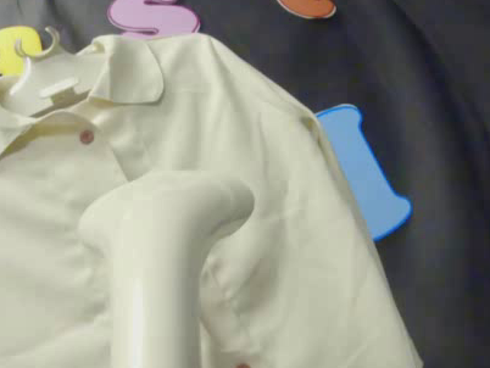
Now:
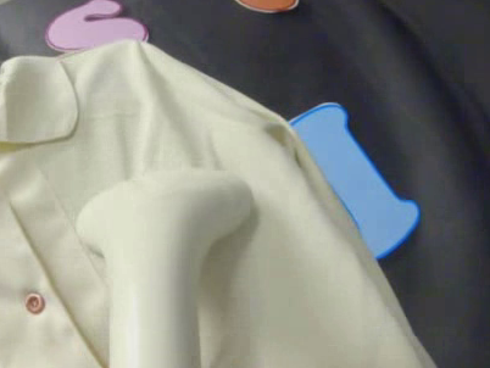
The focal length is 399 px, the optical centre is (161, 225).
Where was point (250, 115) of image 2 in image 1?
[289, 106]
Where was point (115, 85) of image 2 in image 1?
[191, 68]
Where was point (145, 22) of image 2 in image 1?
[197, 12]
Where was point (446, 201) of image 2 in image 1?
[437, 205]
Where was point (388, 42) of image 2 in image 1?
[409, 57]
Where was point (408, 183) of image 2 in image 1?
[406, 183]
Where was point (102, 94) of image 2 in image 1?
[182, 74]
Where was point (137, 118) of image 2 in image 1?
[207, 97]
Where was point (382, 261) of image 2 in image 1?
[380, 253]
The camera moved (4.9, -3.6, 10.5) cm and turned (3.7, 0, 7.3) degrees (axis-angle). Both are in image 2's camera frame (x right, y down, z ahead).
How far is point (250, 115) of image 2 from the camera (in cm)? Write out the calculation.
Same point in image 1: (289, 106)
Lens distortion: too large to triangulate
Depth by eye: about 28.6 cm
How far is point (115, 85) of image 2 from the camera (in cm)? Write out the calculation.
Same point in image 1: (191, 68)
Lens distortion: too large to triangulate
Depth by eye: about 31.8 cm
